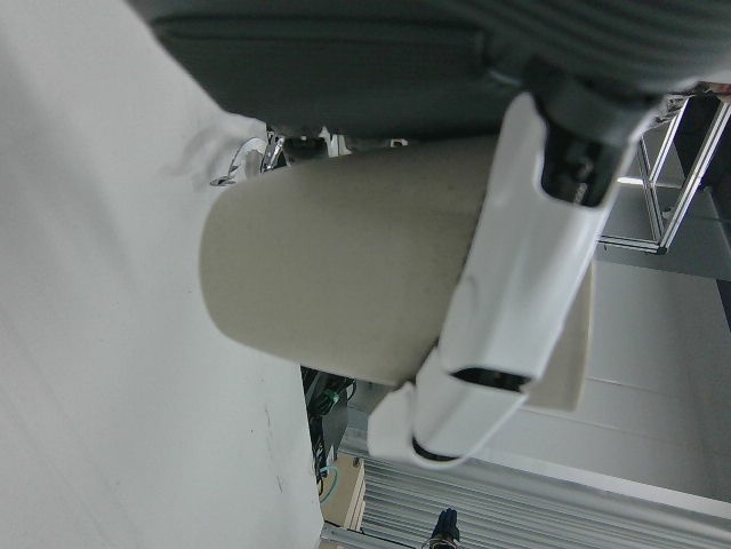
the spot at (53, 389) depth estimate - 36.6 cm.
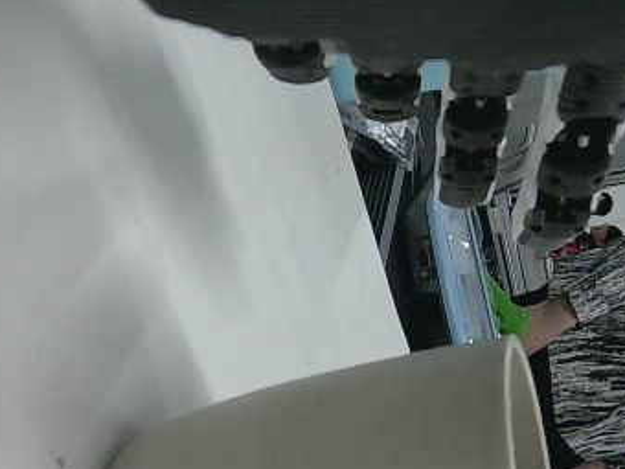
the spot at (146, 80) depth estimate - 27.6 cm.
